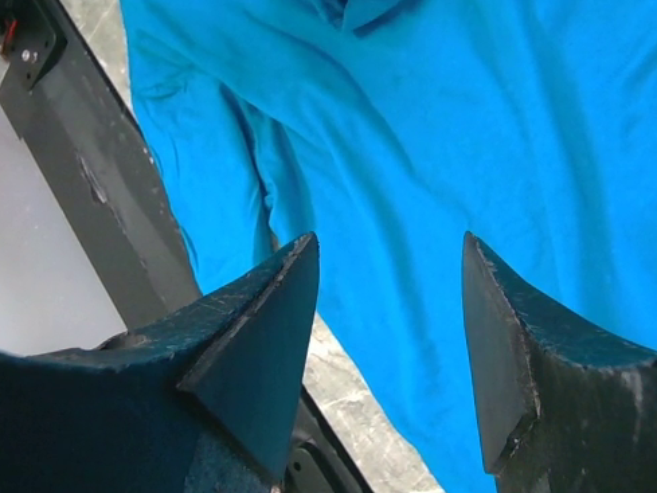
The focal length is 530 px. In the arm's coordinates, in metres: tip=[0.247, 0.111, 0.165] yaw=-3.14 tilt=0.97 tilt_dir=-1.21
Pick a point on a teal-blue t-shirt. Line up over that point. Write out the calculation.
Teal-blue t-shirt: pixel (564, 63)
Where the gripper would land: (531, 219)
Error right in the picture ≈ 0.018 m
Error up in the picture ≈ 0.082 m
Picture right, in the arm's axes = (cos(yaw), sin(yaw)) = (cos(-3.14), sin(-3.14)) = (-1.000, -0.002)
Picture up, in the arm's axes = (-sin(yaw), cos(yaw)) = (0.002, -1.000)
Move = error right × picture right + error up × picture up = 0.018 × (-1.000, -0.002) + 0.082 × (0.002, -1.000) = (-0.018, -0.082) m
Goal = tip + move = (0.247, 0.111) + (-0.018, -0.082) = (0.229, 0.029) m
Distance to move = √((-0.018)² + (-0.082)²) = 0.084 m
Lined up to begin with (within 0.02 m)? 0.084 ≥ 0.02, so no
